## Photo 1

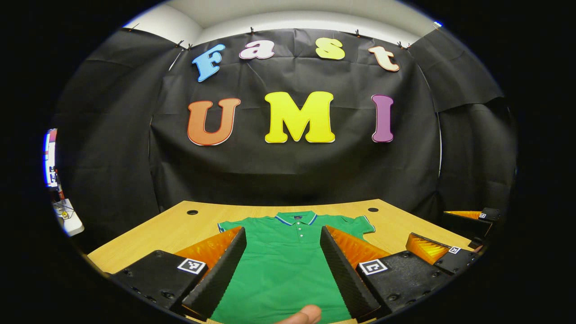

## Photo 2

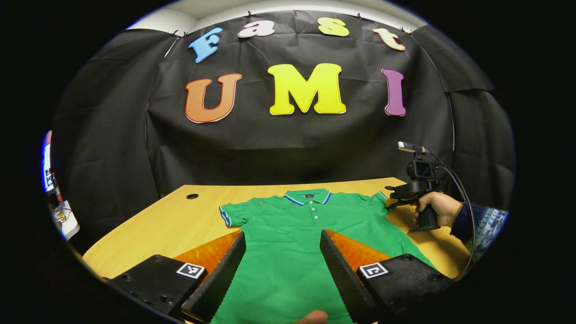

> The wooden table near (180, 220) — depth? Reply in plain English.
0.320 m from the camera.
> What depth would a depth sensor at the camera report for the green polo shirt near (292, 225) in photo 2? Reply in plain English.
0.341 m, roughly.
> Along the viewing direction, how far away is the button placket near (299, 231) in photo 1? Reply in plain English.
About 0.430 m.
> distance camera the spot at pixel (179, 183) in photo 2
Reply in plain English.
About 0.640 m.
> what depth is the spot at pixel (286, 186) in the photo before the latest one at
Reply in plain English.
0.691 m from the camera.
